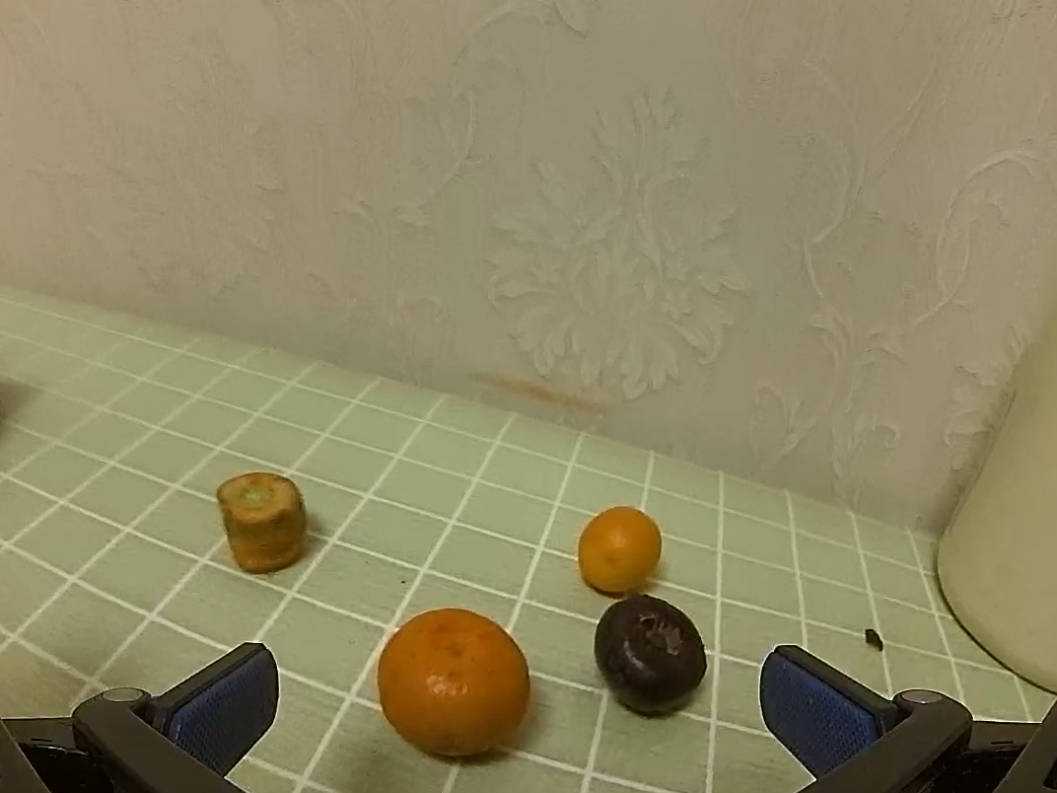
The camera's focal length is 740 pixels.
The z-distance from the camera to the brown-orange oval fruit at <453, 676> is 19 centimetres.
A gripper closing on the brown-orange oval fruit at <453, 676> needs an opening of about 4 centimetres.
